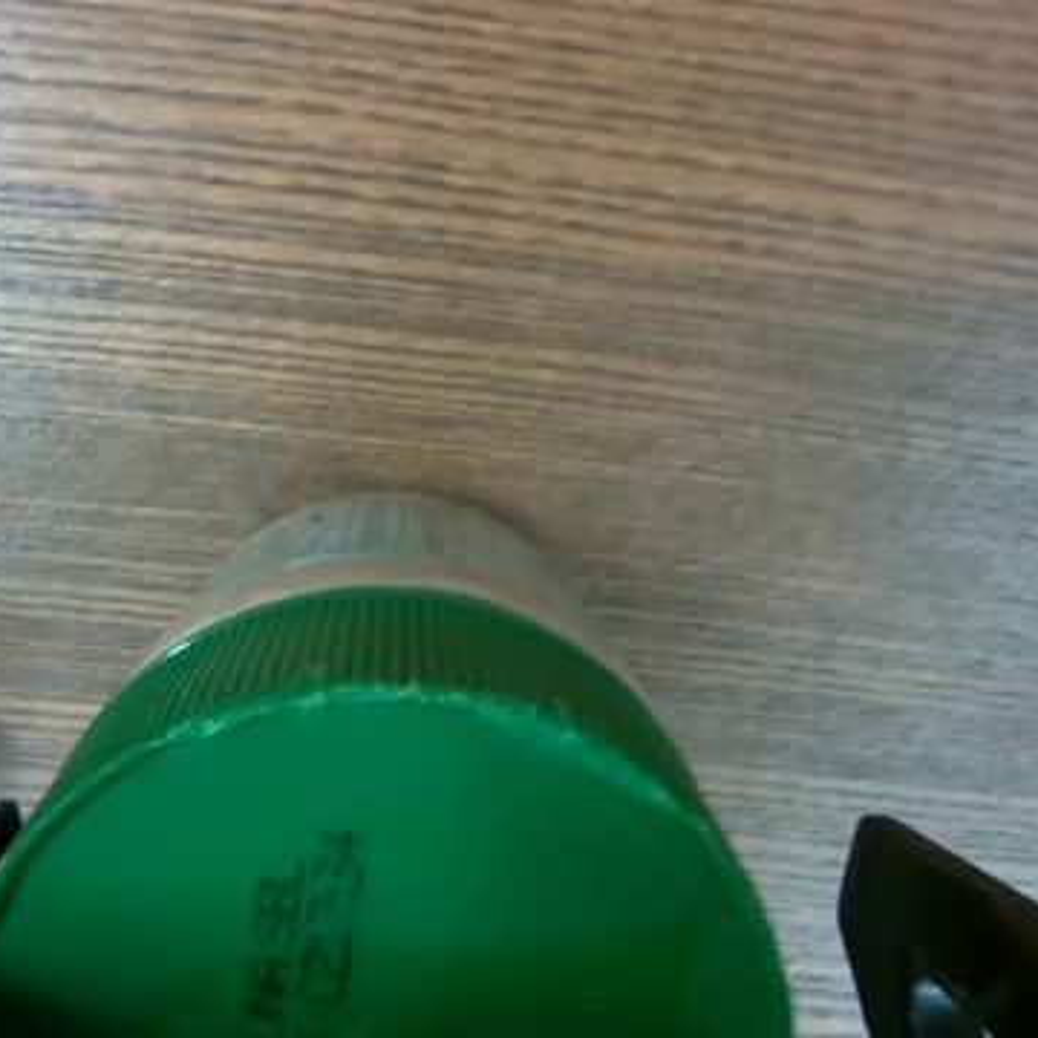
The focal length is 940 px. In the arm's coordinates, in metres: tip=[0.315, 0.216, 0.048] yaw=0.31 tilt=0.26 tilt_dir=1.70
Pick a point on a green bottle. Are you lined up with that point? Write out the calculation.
Green bottle: pixel (370, 837)
Going straight down, the gripper lands at: (432, 860)
Gap right in the image ≈ -0.006 m
Gap up in the image ≈ 0.015 m
Image right, in the arm's axes = (cos(yaw), sin(yaw)) = (cos(0.31), sin(0.31)) = (0.952, 0.305)
Image up, in the arm's axes = (-sin(yaw), cos(yaw)) = (-0.305, 0.952)
Move = gap right × image right + gap up × image up = -0.006 × (0.952, 0.305) + 0.015 × (-0.305, 0.952) = (-0.010, 0.012) m
Target = tip + move = (0.315, 0.216) + (-0.010, 0.012) = (0.305, 0.228) m
Distance to move = √((-0.010)² + 0.012²) = 0.016 m
Lined up (within 0.02 m)? 0.016 < 0.02, so yes
